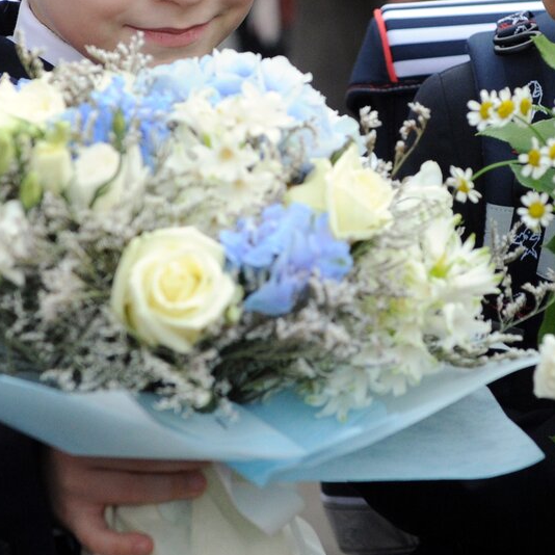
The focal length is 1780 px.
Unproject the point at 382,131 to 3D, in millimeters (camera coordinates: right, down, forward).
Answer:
(128, -178, 2164)

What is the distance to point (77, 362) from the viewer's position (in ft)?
4.68

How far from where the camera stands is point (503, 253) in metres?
1.75

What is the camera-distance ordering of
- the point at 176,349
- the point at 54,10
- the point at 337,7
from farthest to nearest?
the point at 337,7
the point at 54,10
the point at 176,349

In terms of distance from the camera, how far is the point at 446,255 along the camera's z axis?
4.98 feet

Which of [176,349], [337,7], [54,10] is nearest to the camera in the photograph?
[176,349]

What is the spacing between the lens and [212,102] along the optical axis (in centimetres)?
150

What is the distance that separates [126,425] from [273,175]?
23 centimetres

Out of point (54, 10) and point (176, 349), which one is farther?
point (54, 10)

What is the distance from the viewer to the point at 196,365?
1.40 m

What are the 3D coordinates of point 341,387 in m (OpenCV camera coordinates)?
(0.05, 0.09, 1.47)

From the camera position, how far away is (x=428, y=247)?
152 cm

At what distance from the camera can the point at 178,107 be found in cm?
147

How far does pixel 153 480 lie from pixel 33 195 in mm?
336

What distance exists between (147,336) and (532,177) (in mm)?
380

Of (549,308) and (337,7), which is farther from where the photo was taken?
(337,7)

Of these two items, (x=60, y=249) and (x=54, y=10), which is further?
(x=54, y=10)

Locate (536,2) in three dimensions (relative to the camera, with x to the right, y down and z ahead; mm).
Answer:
(333, -353, 2261)

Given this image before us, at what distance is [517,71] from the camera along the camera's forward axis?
1.99 meters

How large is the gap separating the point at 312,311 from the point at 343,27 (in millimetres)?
2717

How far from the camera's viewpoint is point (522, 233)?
1.88 m

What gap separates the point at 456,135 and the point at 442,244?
0.47 meters

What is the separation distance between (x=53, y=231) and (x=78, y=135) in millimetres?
87
